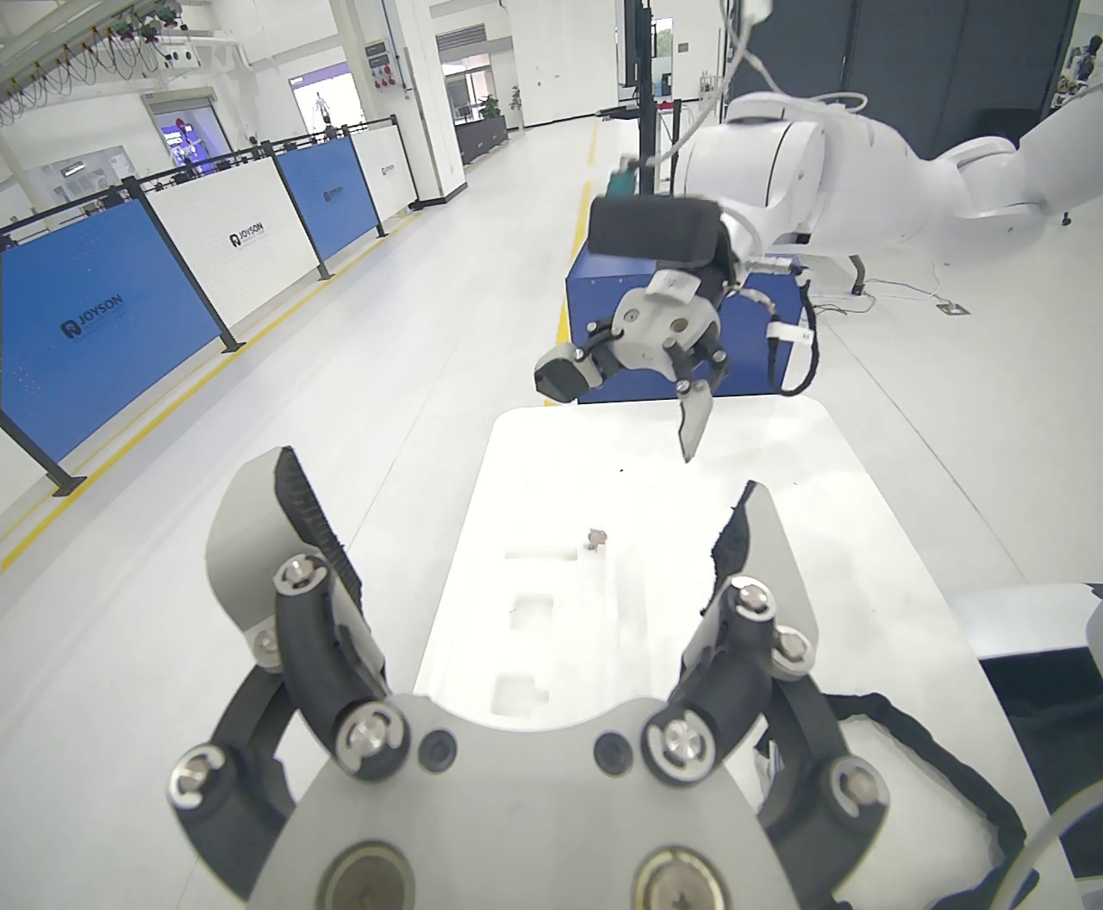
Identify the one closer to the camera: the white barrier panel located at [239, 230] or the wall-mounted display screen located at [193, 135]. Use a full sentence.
Between the white barrier panel located at [239, 230] and the wall-mounted display screen located at [193, 135], the one that comes first in depth is the white barrier panel.

